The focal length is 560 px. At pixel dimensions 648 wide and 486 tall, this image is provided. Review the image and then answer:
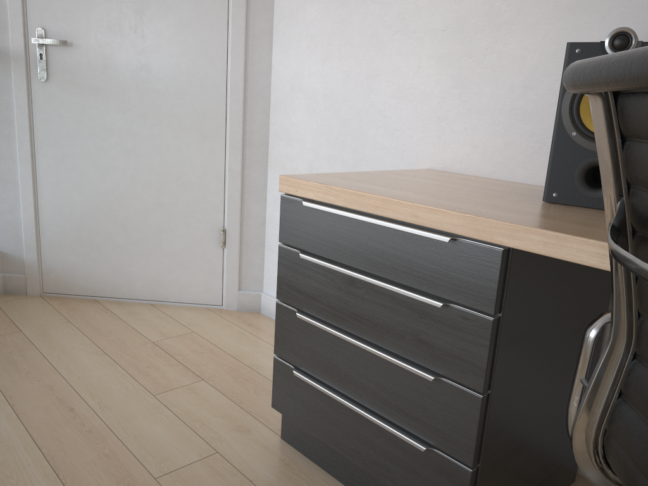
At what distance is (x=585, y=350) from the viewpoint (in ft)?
2.66

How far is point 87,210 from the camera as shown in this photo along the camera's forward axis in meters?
2.47

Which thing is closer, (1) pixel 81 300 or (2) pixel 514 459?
(2) pixel 514 459

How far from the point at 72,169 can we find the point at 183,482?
1573 millimetres

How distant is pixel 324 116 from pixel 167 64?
728mm

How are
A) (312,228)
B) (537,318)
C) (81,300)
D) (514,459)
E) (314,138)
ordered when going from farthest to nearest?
(81,300)
(314,138)
(312,228)
(514,459)
(537,318)

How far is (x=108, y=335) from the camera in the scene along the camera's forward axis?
2199mm

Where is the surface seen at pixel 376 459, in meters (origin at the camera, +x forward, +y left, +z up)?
(1.25, -0.12, -0.48)

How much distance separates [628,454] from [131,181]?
217 centimetres

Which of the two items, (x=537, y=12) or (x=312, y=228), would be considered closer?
(x=312, y=228)

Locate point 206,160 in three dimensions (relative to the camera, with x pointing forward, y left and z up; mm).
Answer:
(2398, 502, 353)

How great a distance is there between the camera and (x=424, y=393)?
113 centimetres

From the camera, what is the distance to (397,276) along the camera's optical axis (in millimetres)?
1143

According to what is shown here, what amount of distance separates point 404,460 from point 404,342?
0.85 ft

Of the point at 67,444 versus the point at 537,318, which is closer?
the point at 537,318

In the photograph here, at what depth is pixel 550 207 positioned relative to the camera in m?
1.14

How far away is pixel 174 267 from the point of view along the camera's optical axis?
252 centimetres

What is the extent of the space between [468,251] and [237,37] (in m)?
1.63

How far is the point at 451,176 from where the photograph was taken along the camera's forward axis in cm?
161

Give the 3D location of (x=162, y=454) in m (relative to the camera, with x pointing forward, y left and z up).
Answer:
(1.49, 0.43, -0.56)

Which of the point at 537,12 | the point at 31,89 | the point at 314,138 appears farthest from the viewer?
the point at 31,89

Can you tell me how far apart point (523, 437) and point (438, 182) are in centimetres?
63

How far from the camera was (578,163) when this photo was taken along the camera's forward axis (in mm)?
1156
